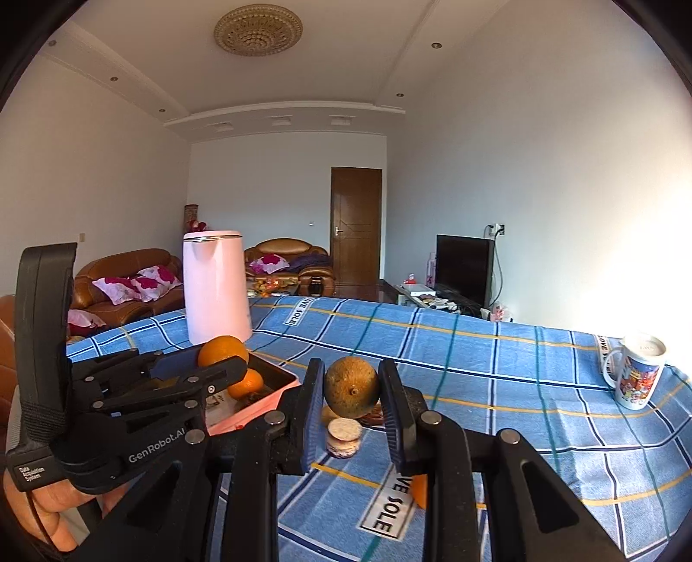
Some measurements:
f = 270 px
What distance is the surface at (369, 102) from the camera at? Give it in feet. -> Approx. 9.8 feet
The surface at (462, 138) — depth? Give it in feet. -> Approx. 6.0 feet
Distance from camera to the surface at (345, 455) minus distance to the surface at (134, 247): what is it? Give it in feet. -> Approx. -7.8 feet
